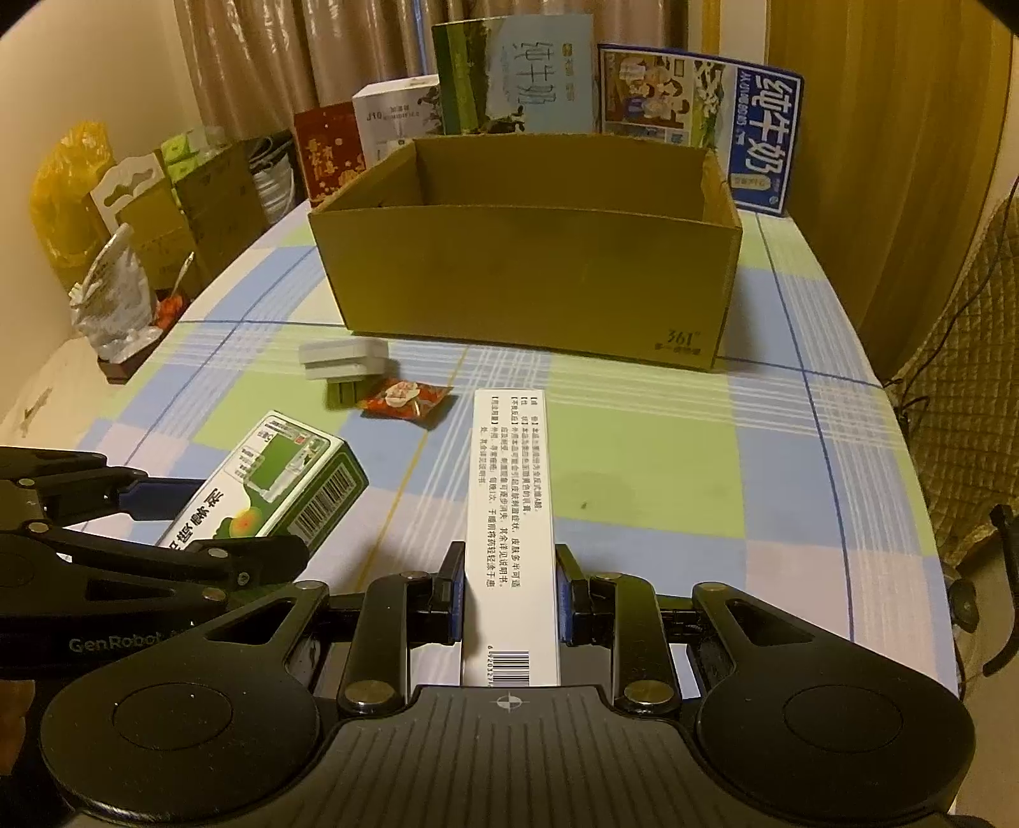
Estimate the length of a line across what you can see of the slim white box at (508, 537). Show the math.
Real span ≈ 2.4 cm
Opposite edges: (465, 537), (554, 537)
Apparent span = 554 − 465 = 89 px
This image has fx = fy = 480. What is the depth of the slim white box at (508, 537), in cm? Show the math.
Distance from the camera = focal length × real span / apparent span = 480 × 2.4 / 89 = 12.9 cm
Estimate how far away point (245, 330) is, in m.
0.459
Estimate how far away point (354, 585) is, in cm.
26.2
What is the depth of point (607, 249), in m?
0.301
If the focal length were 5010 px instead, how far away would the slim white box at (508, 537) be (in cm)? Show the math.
Distance from the camera = focal length × real span / apparent span = 5010 × 2.4 / 89 = 135.1 cm
